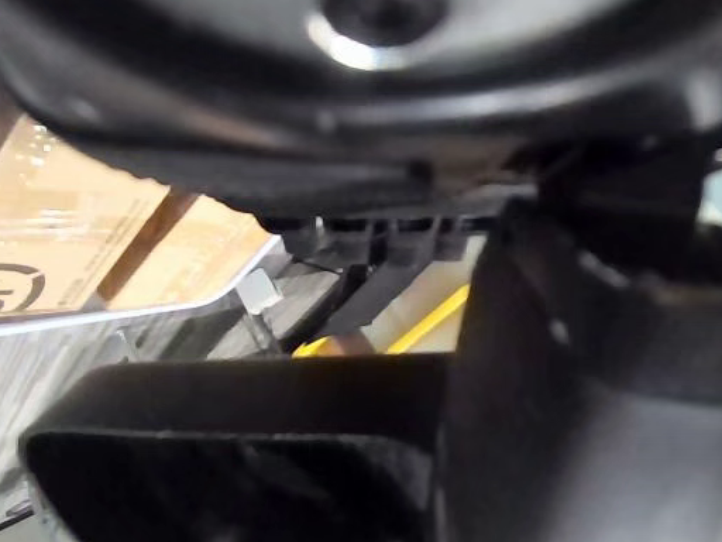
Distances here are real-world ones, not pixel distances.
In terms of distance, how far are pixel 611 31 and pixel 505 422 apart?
0.166 ft

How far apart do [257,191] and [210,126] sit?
1.4cm

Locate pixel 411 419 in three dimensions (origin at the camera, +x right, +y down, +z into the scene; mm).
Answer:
(12, 35, 96)

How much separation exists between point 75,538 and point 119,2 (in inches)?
6.62

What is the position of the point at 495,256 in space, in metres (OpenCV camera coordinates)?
(0.020, -0.002, 0.062)

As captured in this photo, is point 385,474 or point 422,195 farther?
point 385,474

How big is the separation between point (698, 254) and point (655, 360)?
13mm

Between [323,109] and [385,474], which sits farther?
[385,474]

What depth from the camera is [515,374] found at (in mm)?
59

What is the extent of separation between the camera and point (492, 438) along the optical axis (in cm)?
6.4

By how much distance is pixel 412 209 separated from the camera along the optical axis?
2.88 inches

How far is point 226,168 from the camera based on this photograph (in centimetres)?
5.6

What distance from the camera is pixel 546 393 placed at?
5.3 centimetres

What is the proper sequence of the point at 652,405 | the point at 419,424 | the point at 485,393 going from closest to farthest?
the point at 652,405
the point at 485,393
the point at 419,424

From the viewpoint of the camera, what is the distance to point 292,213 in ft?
0.25

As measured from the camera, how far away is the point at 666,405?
4.4cm

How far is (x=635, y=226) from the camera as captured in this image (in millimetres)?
49

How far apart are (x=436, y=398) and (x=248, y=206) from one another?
0.06 metres

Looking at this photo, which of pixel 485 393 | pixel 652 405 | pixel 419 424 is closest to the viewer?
pixel 652 405

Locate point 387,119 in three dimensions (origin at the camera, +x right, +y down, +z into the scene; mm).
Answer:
(3, -17, 48)

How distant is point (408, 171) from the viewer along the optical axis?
2.14 inches

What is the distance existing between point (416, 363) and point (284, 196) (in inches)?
2.50
